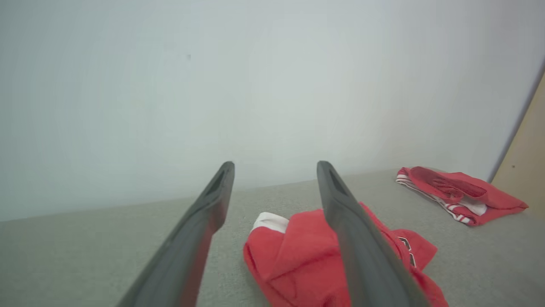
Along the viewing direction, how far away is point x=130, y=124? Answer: 42.5 centimeters.
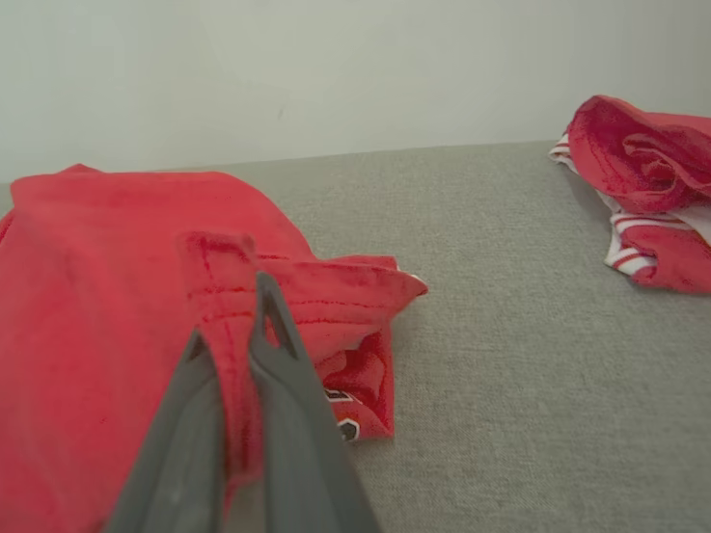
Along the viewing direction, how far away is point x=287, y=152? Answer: 57.6 centimeters.
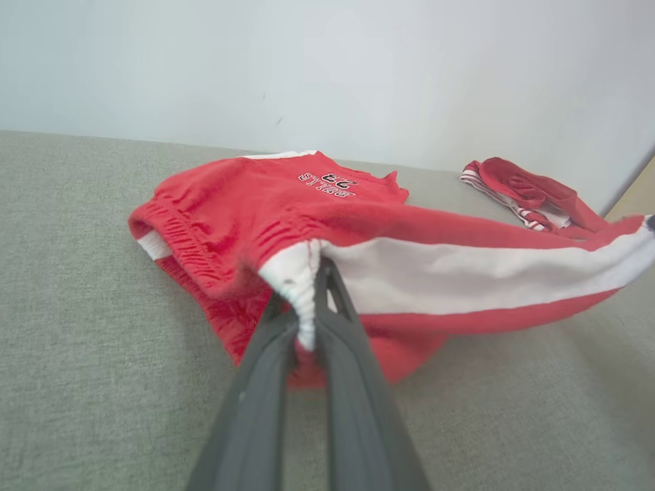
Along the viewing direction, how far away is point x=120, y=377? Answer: 15.1 centimeters.
